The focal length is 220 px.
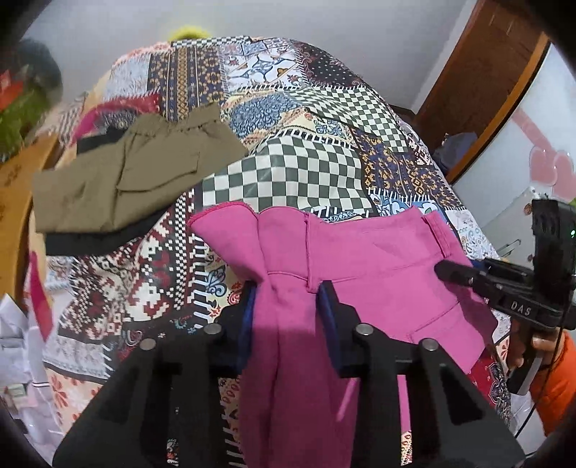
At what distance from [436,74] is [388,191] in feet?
7.301

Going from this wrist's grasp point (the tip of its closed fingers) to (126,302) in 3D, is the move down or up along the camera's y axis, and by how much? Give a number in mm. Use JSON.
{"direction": "down", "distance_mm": 26}

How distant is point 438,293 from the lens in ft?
0.513

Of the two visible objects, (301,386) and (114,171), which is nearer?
(301,386)

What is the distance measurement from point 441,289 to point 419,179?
0.886 feet

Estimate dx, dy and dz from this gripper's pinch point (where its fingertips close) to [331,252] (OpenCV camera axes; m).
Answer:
(0.029, -0.020, 0.021)

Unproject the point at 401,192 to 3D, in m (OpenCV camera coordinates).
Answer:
(0.191, -0.066, 0.339)

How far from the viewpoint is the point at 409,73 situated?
1.438m

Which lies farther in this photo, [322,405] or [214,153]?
[214,153]

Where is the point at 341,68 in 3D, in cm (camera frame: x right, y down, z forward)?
(13.6, -43.0, 45.8)

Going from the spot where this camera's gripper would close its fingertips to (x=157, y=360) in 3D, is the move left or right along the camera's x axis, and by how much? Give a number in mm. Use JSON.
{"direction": "left", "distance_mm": 44}

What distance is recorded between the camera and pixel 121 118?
0.304 metres

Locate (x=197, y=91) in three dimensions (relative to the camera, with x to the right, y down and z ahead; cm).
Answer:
(-20.7, -31.4, 39.5)

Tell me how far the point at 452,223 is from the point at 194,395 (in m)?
0.417

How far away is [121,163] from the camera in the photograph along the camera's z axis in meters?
0.241

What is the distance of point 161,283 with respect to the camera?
0.163m

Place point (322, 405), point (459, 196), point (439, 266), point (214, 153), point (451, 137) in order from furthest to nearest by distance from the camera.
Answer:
point (451, 137) → point (459, 196) → point (214, 153) → point (439, 266) → point (322, 405)

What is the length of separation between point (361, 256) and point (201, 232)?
0.113 m

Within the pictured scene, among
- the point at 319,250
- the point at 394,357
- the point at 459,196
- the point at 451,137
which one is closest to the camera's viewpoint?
the point at 394,357

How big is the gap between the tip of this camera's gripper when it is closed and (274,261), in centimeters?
1.9

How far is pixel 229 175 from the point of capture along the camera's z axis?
219 millimetres

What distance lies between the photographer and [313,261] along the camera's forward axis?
14.2cm

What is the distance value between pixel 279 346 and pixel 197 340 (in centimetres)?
4.8

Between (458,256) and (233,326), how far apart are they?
216 millimetres

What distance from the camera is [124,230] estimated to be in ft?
0.711

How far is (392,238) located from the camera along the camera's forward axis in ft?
0.621

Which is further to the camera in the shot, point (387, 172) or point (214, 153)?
point (387, 172)
